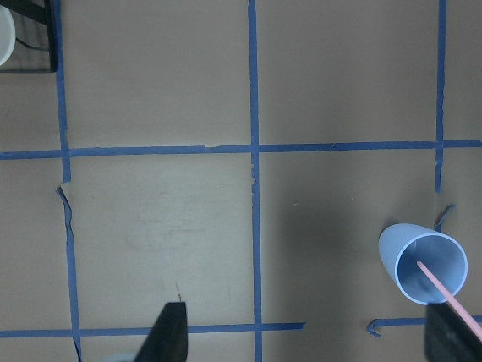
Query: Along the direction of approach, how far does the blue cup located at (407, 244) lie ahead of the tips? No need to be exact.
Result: about 26 cm
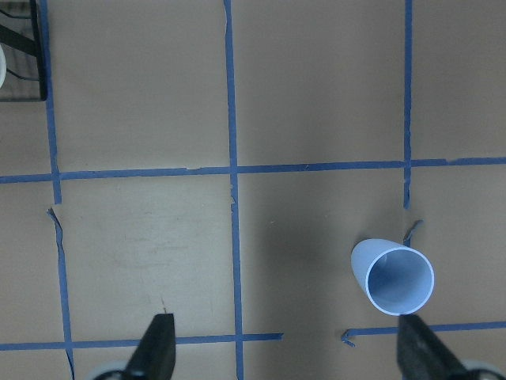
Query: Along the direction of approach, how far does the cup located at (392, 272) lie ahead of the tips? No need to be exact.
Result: about 33 cm
